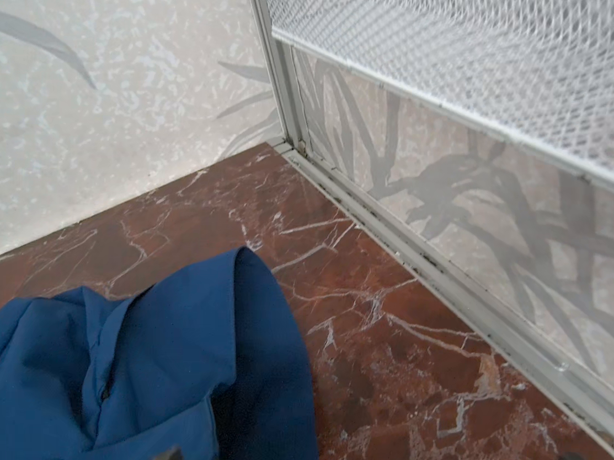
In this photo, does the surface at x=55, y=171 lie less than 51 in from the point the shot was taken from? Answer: Yes.
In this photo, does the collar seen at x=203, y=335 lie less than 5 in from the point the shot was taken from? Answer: No.
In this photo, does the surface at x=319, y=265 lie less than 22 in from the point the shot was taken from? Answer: Yes.
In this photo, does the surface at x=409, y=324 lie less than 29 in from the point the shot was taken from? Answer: Yes.
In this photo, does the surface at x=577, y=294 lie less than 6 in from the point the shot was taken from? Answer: No.
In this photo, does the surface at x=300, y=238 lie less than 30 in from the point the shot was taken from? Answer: Yes.
